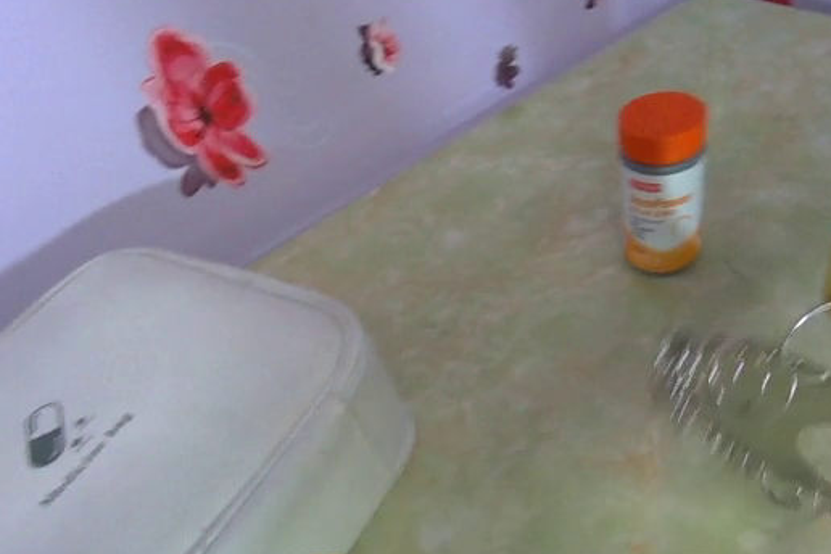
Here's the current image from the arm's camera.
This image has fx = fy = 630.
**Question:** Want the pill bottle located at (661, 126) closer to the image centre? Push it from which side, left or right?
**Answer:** Right

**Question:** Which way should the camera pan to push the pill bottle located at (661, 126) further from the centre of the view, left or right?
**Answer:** Left

